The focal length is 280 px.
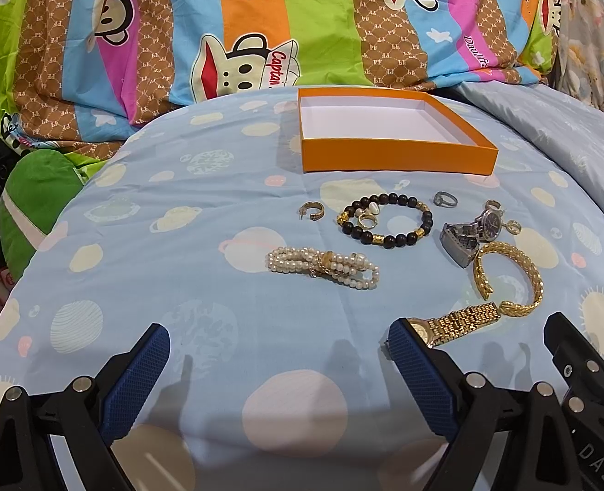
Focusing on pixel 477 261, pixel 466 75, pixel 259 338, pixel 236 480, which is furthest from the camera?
pixel 466 75

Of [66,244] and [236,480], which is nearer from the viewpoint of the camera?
[236,480]

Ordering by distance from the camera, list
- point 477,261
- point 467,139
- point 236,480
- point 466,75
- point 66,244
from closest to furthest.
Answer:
point 236,480 < point 477,261 < point 66,244 < point 467,139 < point 466,75

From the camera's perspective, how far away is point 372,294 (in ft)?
0.522

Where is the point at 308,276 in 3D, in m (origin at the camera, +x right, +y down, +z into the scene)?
(0.004, 0.019, 0.171)

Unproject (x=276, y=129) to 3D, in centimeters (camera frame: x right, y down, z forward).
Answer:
(-3.1, -14.6, 33.5)

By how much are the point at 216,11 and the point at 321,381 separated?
2.014 ft

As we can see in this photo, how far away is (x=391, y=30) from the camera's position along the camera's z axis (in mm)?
466

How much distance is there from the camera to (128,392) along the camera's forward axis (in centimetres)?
6.8

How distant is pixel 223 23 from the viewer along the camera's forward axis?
16.05 inches

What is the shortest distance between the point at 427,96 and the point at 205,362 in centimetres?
45.4

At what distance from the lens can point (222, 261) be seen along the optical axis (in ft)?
0.596

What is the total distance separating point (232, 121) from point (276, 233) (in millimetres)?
252

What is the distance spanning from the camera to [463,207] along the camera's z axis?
8.36 inches

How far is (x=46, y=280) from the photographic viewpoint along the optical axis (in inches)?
6.64

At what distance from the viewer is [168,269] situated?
0.584ft

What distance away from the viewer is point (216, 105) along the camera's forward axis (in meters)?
0.437

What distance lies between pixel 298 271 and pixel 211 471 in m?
0.124

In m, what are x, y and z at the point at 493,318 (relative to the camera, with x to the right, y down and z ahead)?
(0.115, 0.043, 0.136)

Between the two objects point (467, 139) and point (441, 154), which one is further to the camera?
point (467, 139)

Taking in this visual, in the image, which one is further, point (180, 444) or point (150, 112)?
point (150, 112)

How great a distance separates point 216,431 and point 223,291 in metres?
0.083

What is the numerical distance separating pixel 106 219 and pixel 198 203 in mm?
98
